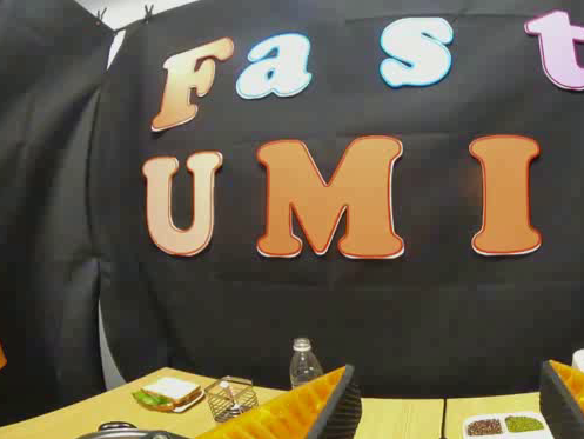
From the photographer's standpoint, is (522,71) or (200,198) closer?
(522,71)

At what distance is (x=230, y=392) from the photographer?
2.172 feet

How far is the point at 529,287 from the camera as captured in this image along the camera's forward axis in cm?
70.3

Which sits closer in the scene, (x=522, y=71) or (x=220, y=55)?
(x=522, y=71)

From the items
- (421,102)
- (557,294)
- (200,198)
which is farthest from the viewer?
(200,198)

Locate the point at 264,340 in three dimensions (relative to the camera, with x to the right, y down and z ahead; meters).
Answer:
(-0.092, 0.354, 0.959)

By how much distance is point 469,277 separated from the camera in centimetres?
76.2

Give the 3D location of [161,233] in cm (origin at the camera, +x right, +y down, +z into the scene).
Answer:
(-38.5, 4.6, 104.4)

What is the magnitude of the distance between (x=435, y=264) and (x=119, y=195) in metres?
0.91

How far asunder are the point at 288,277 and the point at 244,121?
1.570ft

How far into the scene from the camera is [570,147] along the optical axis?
2.232 ft

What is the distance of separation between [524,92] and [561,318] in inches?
24.91

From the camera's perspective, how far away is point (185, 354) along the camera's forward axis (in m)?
1.05

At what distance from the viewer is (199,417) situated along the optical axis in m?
0.75

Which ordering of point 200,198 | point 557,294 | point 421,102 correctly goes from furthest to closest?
1. point 200,198
2. point 421,102
3. point 557,294

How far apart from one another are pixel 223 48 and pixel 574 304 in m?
1.24

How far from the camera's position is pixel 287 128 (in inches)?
38.02

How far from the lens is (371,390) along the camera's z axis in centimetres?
83.7

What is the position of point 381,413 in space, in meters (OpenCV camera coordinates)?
(0.146, 0.461, 0.684)

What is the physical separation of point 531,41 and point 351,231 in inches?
28.78

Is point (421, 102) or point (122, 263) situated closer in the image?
point (421, 102)

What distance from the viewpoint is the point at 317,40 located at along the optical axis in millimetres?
965

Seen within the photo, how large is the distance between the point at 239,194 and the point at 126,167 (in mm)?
385
